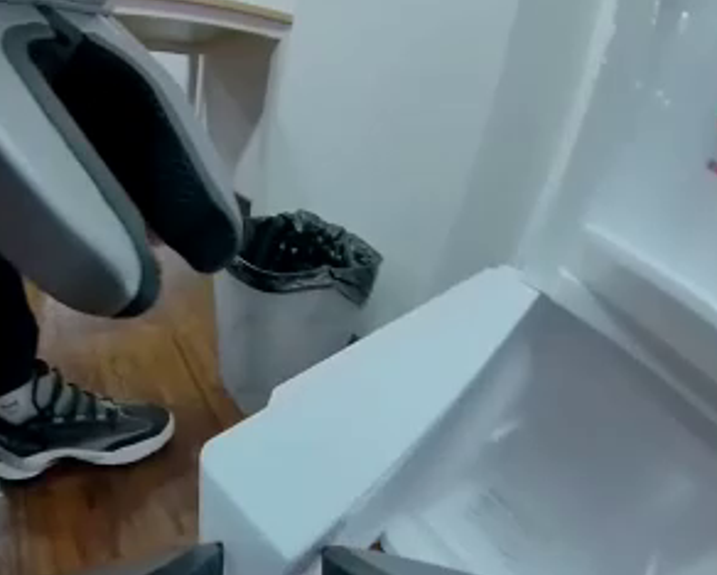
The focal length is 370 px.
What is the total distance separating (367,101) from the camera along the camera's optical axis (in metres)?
0.627

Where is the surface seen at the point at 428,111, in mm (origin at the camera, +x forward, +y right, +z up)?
(541, 105, 255)

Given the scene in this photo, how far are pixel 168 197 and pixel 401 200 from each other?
50.4 centimetres

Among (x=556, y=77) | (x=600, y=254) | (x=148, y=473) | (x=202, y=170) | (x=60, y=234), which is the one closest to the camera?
(x=60, y=234)

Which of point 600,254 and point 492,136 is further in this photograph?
point 492,136

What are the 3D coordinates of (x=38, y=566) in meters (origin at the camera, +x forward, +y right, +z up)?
(0.253, -0.375, -0.321)

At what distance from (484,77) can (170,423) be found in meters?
0.657

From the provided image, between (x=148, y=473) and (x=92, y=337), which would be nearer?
(x=148, y=473)

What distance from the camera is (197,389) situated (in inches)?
23.40

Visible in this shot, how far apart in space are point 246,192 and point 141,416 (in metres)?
1.167

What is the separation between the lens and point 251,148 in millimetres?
1458

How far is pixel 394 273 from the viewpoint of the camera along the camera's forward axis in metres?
0.619

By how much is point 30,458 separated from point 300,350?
16.30 inches

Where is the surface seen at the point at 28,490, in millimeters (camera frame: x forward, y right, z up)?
(327, -447, -262)

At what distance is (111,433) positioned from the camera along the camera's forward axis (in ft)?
1.376

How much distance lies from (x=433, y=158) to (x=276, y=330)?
0.331m

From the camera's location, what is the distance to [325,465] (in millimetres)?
96

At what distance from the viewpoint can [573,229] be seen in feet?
0.815

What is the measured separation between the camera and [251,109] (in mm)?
1445

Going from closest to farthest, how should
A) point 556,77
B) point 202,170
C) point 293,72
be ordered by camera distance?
1. point 202,170
2. point 556,77
3. point 293,72

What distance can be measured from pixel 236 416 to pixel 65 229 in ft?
1.867

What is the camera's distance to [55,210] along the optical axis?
0.059 m

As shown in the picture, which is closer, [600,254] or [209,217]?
[209,217]
